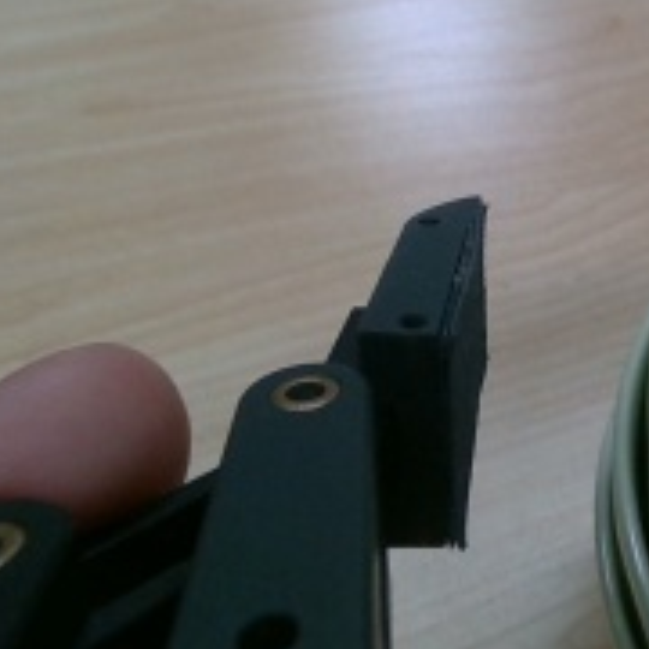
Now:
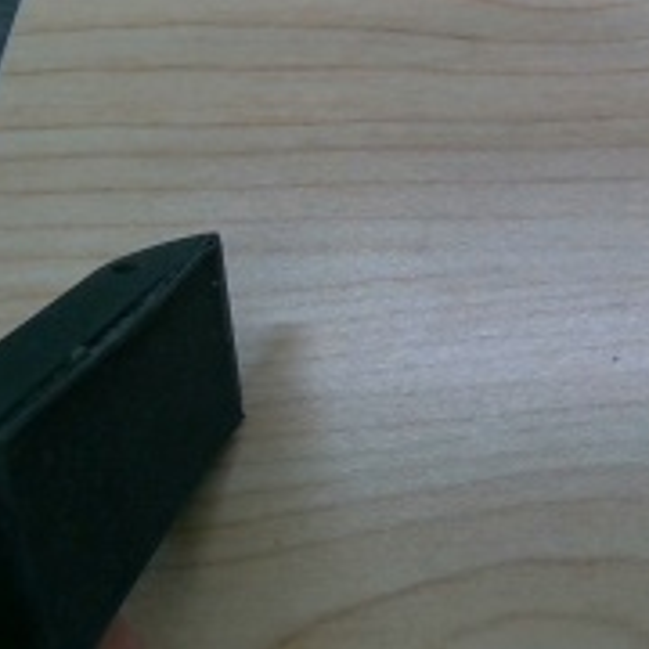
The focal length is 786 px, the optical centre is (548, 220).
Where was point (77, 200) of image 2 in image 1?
out of view
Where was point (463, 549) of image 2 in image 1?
out of view
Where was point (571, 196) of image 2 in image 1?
out of view
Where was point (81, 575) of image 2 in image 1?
on the gripper
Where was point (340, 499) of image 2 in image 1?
out of view
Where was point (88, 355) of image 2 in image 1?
on the gripper
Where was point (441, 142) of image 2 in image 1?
out of view
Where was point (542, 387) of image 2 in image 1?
out of view
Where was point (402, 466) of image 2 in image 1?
out of view
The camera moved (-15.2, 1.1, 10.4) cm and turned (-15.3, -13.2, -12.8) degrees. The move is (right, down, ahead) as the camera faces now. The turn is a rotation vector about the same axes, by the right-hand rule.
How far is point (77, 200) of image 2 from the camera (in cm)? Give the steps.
Same point in image 1: out of view, so can't triangulate
Estimated depth ≈ 10.8 cm
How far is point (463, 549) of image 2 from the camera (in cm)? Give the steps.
Same point in image 1: out of view, so can't triangulate
Estimated depth ≈ 8.8 cm
